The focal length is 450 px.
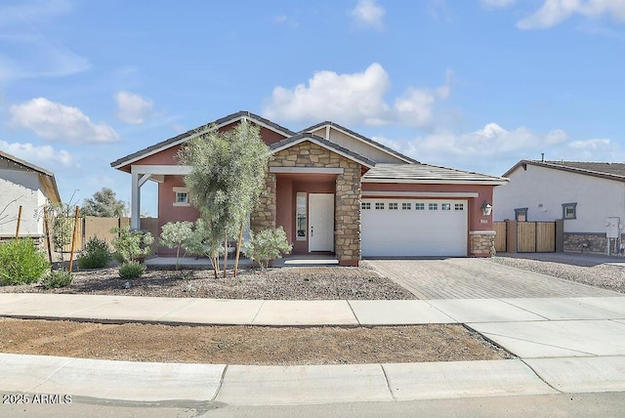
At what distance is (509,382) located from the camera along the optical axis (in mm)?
5547

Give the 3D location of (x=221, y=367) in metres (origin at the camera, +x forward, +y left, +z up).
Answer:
(5.86, 1.19, -2.07)

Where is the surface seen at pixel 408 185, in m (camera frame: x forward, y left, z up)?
(19.11, -4.09, 1.02)

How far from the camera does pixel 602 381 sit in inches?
220

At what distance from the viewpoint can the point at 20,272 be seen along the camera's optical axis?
11.8 meters

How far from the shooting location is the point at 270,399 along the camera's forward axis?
16.5ft

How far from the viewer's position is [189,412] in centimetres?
469

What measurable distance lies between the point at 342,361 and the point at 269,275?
6.82 meters

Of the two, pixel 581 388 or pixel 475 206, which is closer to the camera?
pixel 581 388

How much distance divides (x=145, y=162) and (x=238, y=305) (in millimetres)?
8704

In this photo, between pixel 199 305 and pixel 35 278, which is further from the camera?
pixel 35 278

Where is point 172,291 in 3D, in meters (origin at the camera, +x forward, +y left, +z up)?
(10.77, 3.35, -1.98)

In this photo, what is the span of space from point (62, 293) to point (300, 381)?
7.65 metres

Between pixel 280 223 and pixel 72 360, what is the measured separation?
36.1 feet

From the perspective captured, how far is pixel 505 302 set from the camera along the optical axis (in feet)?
32.4

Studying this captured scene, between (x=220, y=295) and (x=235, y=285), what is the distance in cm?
100

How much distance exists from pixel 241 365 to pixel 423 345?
2.73 metres

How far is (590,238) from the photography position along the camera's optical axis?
23000mm

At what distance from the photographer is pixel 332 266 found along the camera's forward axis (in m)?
14.8

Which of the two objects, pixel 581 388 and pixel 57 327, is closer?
pixel 581 388

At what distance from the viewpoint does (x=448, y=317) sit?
8.34 metres

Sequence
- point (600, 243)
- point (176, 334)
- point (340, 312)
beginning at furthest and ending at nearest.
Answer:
point (600, 243), point (340, 312), point (176, 334)

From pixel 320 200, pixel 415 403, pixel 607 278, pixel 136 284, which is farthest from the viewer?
pixel 320 200
